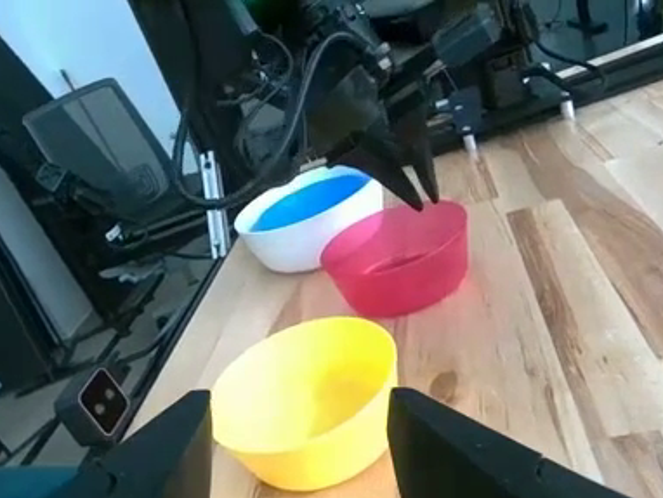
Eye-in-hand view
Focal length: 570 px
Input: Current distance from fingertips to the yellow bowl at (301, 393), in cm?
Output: 28.0 cm
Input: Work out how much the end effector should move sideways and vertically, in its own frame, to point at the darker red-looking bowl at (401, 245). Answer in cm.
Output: 11.9 cm right and 6.3 cm down
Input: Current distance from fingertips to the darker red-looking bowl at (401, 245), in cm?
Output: 42.2 cm
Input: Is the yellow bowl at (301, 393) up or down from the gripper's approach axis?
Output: down
